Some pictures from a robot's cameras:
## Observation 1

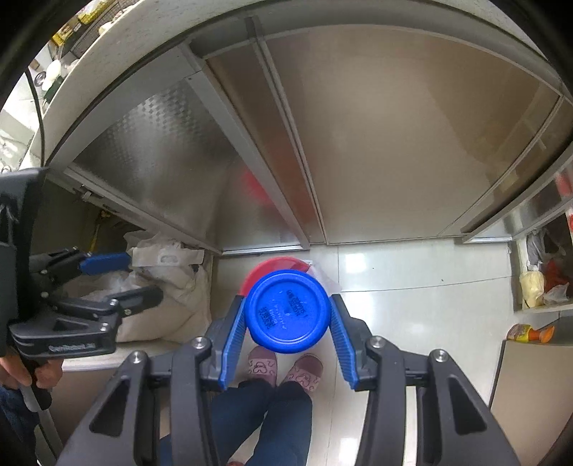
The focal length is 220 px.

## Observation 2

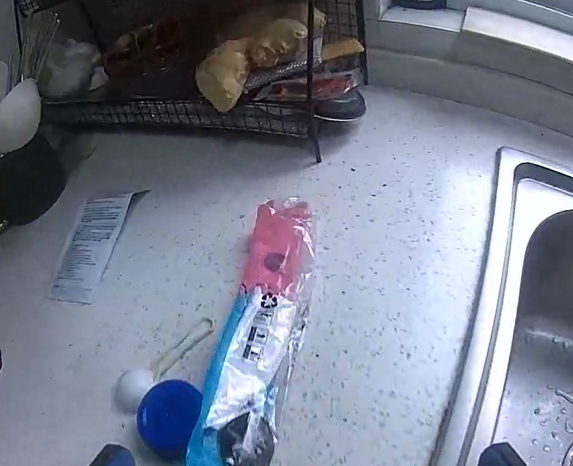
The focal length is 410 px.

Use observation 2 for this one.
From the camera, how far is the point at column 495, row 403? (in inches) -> 7.8
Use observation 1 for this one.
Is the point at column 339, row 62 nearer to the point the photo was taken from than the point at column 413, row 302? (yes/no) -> Yes
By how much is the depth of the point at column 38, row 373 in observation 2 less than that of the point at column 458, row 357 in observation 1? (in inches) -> 11.0
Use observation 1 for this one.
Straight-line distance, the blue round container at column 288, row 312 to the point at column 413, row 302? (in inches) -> 27.7
